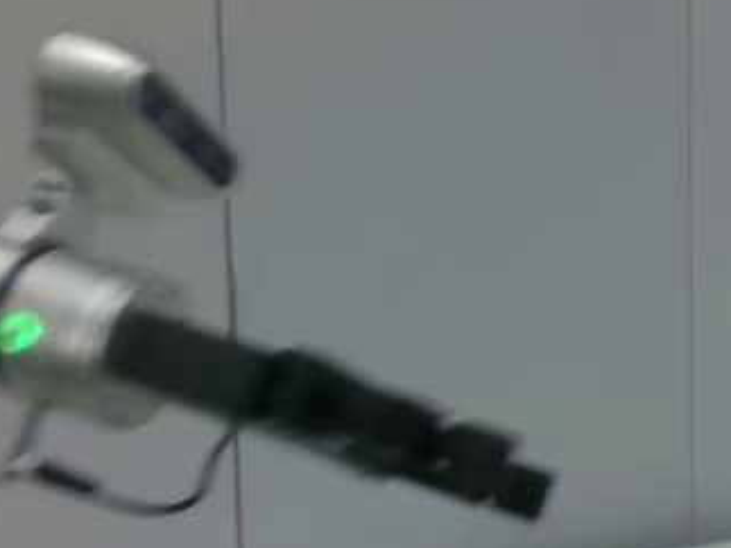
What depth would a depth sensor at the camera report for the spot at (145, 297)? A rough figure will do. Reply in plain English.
52 cm.
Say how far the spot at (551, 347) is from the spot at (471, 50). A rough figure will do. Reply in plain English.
It comes to 22 cm.
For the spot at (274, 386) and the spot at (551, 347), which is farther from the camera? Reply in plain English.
I think the spot at (551, 347).
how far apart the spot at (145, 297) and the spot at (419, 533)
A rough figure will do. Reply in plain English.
I get 49 cm.
